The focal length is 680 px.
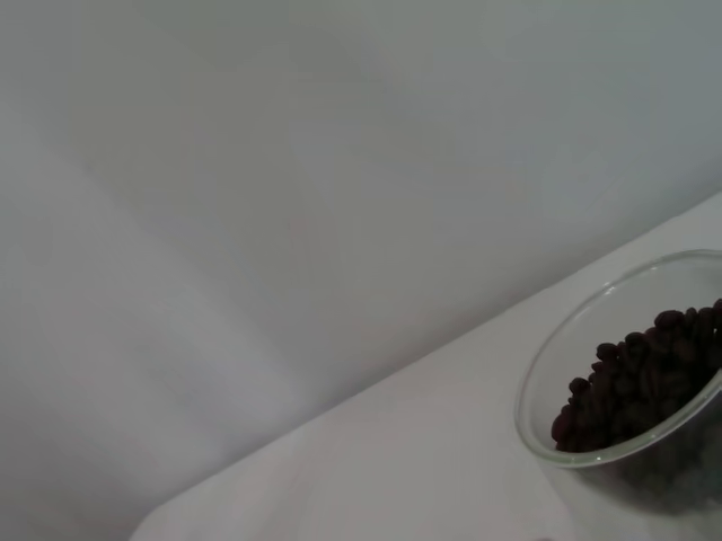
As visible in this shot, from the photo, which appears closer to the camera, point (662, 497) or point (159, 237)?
point (662, 497)

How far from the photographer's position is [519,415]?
22.7 centimetres

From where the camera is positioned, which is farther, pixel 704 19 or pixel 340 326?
pixel 340 326

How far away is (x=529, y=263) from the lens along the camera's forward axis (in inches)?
19.39

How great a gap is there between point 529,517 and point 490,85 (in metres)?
0.256

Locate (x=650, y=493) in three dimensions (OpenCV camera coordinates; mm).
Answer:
(78, 62, 192)

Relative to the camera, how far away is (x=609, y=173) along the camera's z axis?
43.6 cm

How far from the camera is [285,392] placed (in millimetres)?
665

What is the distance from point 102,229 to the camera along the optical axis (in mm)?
617

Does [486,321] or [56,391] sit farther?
[56,391]

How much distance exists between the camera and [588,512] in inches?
11.13

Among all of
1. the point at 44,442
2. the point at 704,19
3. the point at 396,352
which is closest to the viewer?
the point at 704,19

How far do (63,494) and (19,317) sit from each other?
1.066 ft

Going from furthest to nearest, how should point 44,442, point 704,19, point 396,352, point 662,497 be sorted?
1. point 44,442
2. point 396,352
3. point 704,19
4. point 662,497

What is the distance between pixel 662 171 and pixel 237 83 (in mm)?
289

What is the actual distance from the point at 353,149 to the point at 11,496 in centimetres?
81.3

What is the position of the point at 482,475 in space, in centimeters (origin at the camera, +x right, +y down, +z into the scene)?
(6.0, 10.8, 36.4)

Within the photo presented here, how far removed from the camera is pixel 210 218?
22.34 inches

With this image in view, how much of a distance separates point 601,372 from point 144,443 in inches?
26.57

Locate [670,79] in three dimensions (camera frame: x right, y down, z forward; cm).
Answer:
(17.2, -11.0, 39.3)

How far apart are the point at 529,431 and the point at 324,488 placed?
12.66 inches

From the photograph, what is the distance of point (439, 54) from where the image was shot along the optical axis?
1.398 feet

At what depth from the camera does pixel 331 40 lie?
17.44 inches
